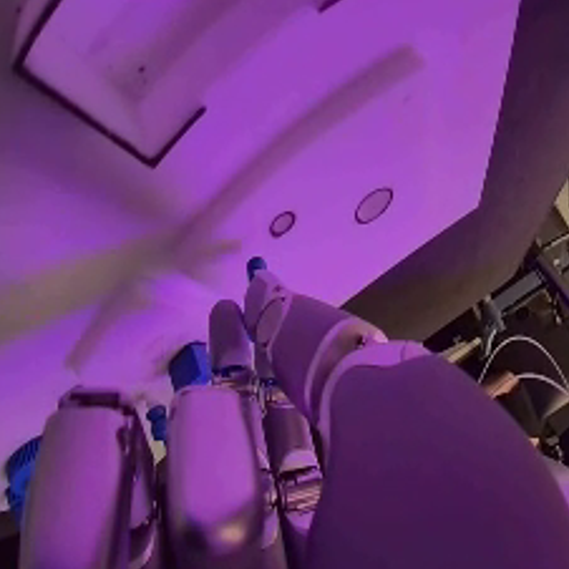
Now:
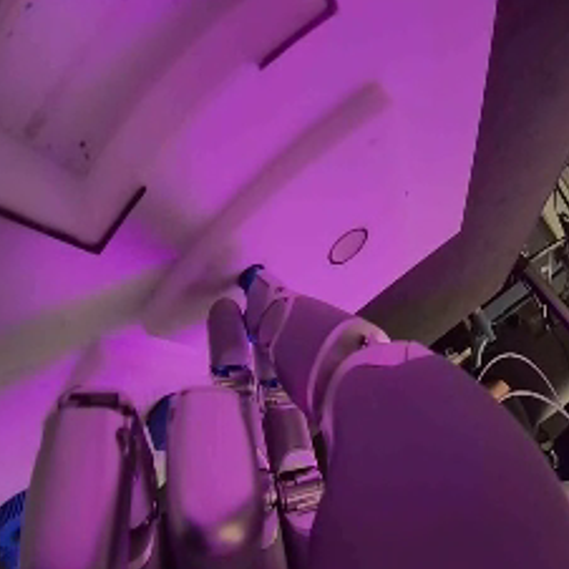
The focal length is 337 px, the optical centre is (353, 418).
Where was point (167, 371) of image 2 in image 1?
[192, 318]
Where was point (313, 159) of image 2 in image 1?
[350, 113]
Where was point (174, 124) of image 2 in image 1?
[235, 54]
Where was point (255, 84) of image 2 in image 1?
[307, 31]
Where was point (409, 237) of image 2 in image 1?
[430, 207]
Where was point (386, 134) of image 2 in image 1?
[417, 98]
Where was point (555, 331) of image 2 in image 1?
[565, 323]
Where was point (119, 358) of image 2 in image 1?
[148, 299]
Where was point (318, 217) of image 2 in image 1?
[349, 172]
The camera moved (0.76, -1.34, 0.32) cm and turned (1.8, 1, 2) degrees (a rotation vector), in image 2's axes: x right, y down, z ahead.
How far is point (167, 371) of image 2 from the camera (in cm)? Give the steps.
Match in image 1: (192, 318)
Lens distortion: too large to triangulate
Depth by eye ~ 15.0 cm
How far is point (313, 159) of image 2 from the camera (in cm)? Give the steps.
Match in image 1: (350, 113)
Lens distortion: too large to triangulate
Depth by eye ~ 10.0 cm
